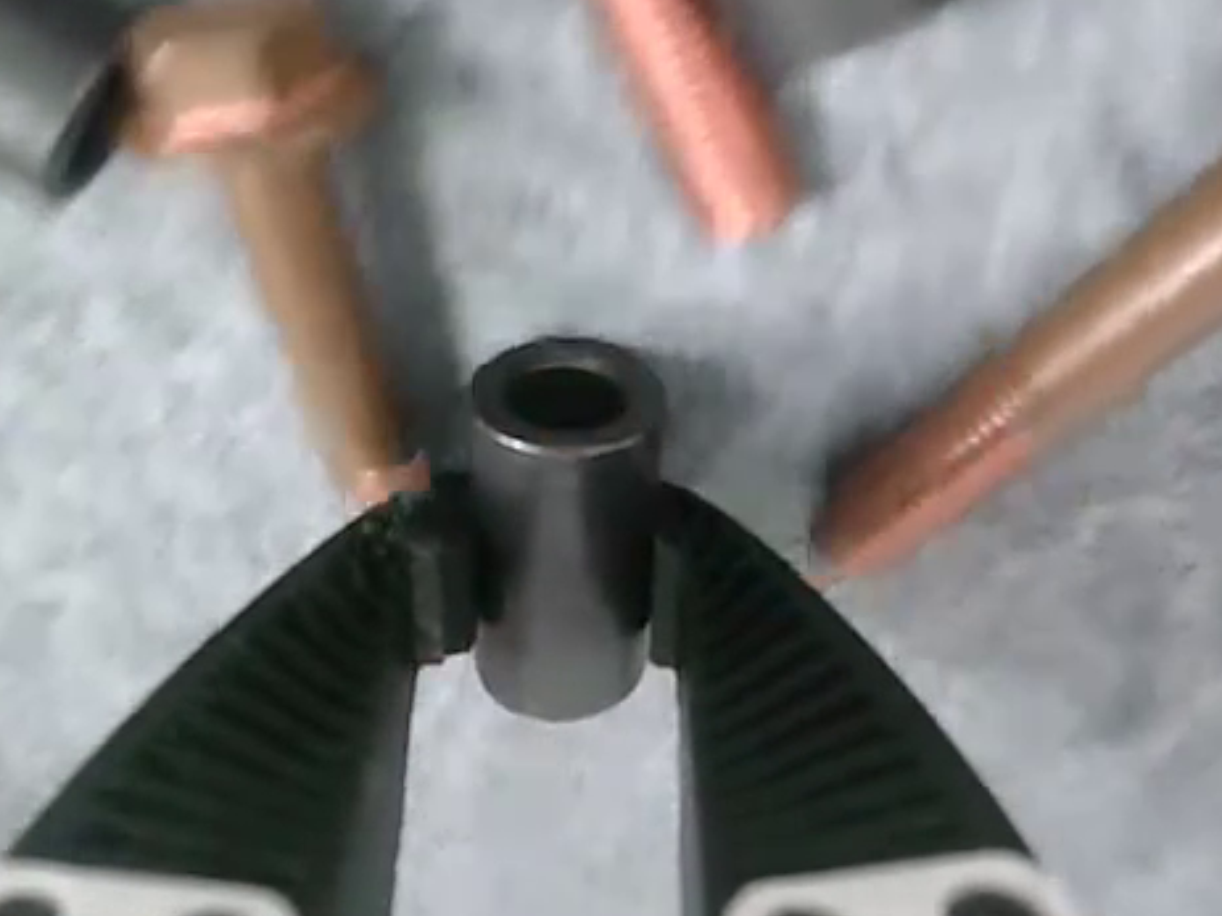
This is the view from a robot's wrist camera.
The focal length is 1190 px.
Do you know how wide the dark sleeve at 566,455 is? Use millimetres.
I'd put it at 16 mm.

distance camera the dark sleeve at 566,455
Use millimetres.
Maybe 100 mm.

